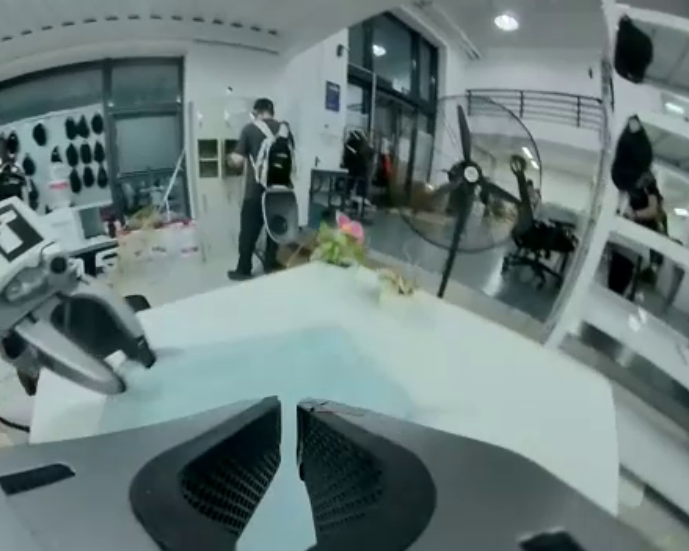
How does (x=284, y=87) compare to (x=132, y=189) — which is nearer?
(x=132, y=189)

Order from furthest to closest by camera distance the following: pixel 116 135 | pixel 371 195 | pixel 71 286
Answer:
1. pixel 371 195
2. pixel 116 135
3. pixel 71 286

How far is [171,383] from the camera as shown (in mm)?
220

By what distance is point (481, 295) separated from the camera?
5.563ft

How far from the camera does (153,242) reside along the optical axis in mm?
1977

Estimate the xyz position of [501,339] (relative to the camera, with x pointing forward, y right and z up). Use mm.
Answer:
(397, 285, -110)

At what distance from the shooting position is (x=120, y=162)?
5.998 ft

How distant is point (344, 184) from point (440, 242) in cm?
276.7

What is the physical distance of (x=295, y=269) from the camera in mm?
581

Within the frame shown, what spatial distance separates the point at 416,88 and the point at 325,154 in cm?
333.9

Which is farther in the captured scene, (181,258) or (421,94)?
(421,94)

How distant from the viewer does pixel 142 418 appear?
169 millimetres

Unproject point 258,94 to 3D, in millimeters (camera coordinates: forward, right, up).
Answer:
(2433, -965, 2286)

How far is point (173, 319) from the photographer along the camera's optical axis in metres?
0.331

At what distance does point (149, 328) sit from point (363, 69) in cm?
496.1

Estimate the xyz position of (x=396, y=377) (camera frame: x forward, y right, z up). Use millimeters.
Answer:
(296, 70, -130)

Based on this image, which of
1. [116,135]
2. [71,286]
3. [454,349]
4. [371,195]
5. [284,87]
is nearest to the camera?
[71,286]

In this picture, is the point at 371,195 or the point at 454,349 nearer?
the point at 454,349

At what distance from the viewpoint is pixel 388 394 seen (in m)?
0.268

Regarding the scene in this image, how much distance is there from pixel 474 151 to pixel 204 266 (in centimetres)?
250.1

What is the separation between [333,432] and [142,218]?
307.2cm

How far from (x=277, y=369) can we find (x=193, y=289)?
2008 mm

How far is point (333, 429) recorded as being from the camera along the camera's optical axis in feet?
0.259
